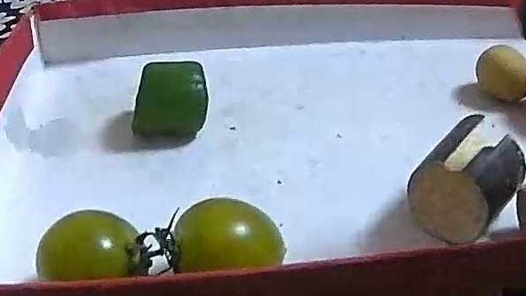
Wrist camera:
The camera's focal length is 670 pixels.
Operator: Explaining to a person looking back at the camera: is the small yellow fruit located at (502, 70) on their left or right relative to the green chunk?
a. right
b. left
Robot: b. left
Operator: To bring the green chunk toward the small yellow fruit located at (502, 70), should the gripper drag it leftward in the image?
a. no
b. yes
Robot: a. no
